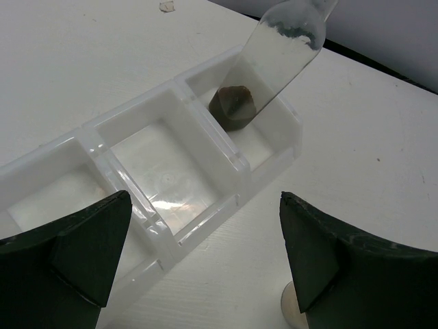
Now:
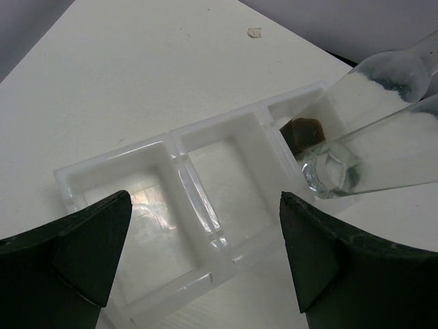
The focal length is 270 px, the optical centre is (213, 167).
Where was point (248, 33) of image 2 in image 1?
[160, 8]
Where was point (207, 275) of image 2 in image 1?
[155, 262]
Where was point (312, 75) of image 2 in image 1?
[235, 42]
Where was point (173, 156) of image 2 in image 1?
[91, 150]
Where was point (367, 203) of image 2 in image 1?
[308, 157]
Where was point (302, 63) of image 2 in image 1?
[222, 31]
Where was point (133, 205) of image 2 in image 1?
[67, 209]
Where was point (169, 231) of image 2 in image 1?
hidden
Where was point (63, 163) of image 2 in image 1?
out of view
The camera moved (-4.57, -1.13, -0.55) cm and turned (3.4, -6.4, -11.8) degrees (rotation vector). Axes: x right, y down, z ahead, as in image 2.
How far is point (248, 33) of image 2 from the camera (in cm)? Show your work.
Match in image 1: (160, 8)
Lens distortion: small
Corrected for the turn = (160, 8) rotated by (-3.4, 6.4, 11.8) degrees = (222, 26)
Shift in x = 222 - 248 = -26 px
Pixels from centre = 222 - 213 = 9 px
Depth = (focal length * move right - pixels from centre * move ahead) / shift = (270 * (-4.57) - 9 * (-0.55)) / (-26) = (-1233.9 - (-4.95)) / (-26) = -1228.95 / (-26) = 47.3 cm
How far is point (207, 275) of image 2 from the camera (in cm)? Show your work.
Match in image 1: (155, 262)
Lens distortion: small
Corrected for the turn = (155, 262) rotated by (-3.4, 6.4, 11.8) degrees = (165, 267)
Shift in x = 165 - 207 = -42 px
Pixels from centre = 165 - 213 = -48 px
Depth = (focal length * move right - pixels from centre * move ahead) / shift = (270 * (-4.57) - (-48) * (-0.55)) / (-42) = (-1233.9 - 26.4) / (-42) = -1260.3 / (-42) = 30.0 cm
